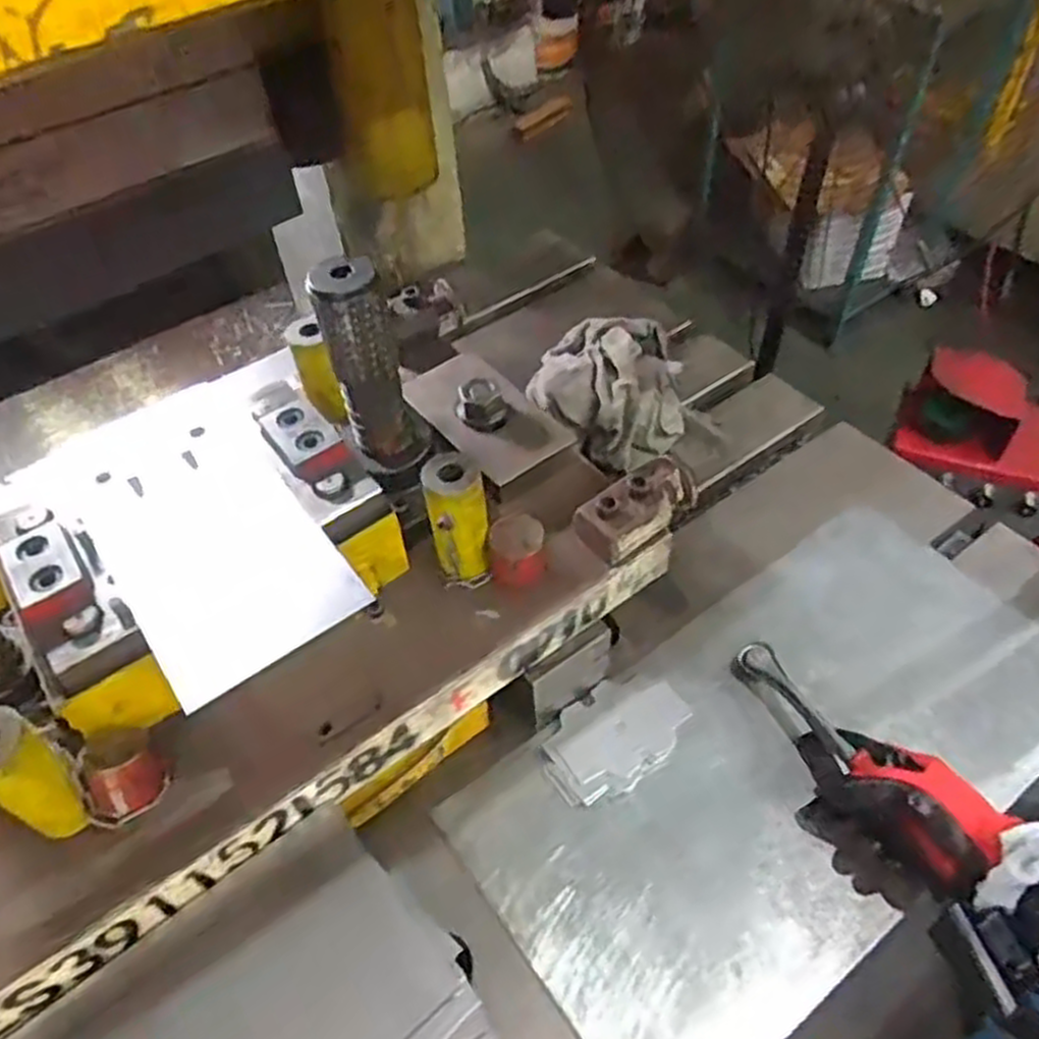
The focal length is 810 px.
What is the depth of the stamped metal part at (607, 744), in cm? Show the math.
Edge pixels: (545, 774), (690, 709)
Actual span ~ 12.6 cm
Apparent span = sqrt((690 - 545)**2 + (774 - 709)**2) = 159 px
Depth = focal length * actual span / apparent span = 810 * 12.6 / 159 = 64.2 cm
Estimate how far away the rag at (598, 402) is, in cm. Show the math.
Edge pixels: (526, 395), (678, 395)
Actual span ~ 16.2 cm
Apparent span = 678 - 526 = 152 px
Depth = focal length * actual span / apparent span = 810 * 16.2 / 152 = 86.3 cm
